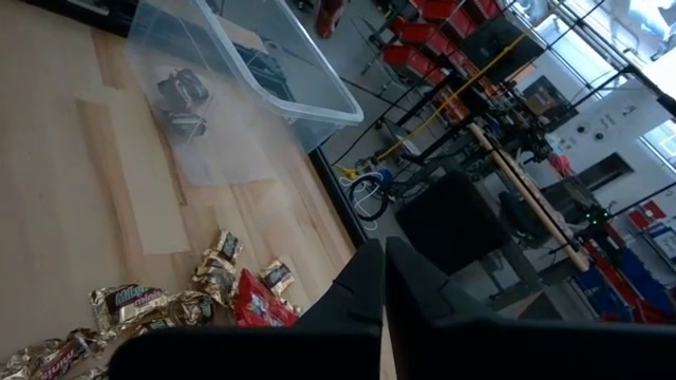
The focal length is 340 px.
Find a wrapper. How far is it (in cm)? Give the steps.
Location: (123, 304)
Endpoints: (124, 285), (136, 322)
Size in the image = sqrt((136 - 124)^2 + (322 - 285)^2) = 39 px
Physical size: about 2.9 cm
Distance from the camera = focal length * physical size / size in the image = 340 * 2.9 / 39 = 25.3 cm
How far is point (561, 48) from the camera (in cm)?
384.1
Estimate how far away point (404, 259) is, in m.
0.085
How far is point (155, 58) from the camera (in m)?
0.375
